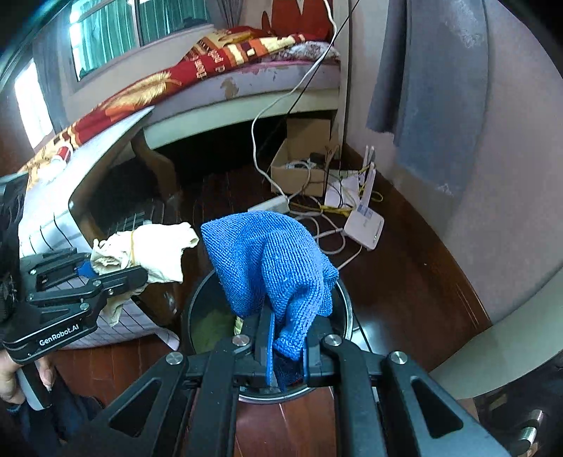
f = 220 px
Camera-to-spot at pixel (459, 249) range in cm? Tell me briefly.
About 45.1 cm.
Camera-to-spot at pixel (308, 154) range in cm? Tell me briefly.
About 89.3 cm.
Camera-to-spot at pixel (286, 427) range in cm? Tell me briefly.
About 34.0 cm.
